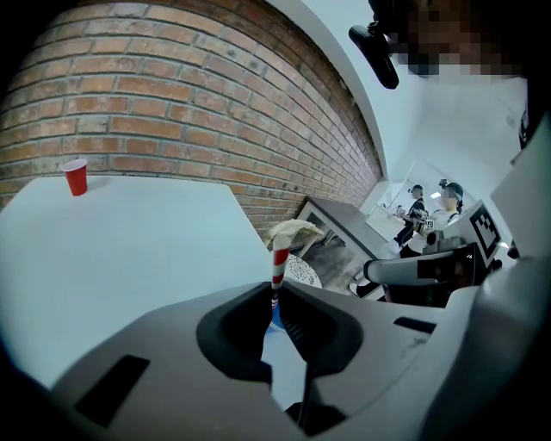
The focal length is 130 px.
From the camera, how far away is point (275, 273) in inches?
3.35

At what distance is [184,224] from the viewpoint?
0.910ft

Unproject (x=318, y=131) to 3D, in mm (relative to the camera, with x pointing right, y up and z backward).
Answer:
(247, 482, -625)

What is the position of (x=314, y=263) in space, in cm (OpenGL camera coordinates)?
(54.4, -61.9, -166.5)

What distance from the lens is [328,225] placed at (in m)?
0.850

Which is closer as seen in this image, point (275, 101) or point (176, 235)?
point (176, 235)

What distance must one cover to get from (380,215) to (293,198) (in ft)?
3.055

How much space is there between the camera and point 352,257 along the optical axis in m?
2.222

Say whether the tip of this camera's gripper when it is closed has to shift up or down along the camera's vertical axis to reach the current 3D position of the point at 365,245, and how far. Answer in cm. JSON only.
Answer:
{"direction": "down", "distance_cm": 10.9}

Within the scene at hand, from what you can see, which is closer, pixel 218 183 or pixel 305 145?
pixel 218 183

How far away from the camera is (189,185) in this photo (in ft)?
1.334

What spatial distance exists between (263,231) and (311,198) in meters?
0.432

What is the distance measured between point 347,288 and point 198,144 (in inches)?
82.70

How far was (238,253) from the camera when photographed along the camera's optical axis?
0.280m

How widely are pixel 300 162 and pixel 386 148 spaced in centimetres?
108.0

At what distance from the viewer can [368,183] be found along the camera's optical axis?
5.546 feet

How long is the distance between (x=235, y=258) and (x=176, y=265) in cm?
11.7

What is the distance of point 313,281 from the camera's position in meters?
0.726

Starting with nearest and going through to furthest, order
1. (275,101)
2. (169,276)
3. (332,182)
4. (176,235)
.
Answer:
1. (169,276)
2. (176,235)
3. (275,101)
4. (332,182)

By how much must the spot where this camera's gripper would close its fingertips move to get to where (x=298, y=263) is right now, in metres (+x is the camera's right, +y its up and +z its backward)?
(0.145, -0.234, -0.689)

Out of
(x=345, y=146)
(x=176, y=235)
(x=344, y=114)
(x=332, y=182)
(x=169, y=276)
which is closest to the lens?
(x=169, y=276)

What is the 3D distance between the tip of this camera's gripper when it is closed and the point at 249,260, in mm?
184

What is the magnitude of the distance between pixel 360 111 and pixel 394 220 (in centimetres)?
99.5

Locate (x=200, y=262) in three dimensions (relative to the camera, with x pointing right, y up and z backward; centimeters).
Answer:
(-14.3, -8.5, -22.5)

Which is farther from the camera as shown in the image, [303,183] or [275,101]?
[303,183]

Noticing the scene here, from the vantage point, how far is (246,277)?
241 millimetres

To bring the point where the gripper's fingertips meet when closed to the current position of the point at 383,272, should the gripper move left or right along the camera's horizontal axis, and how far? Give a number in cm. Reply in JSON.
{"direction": "right", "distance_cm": 11.6}
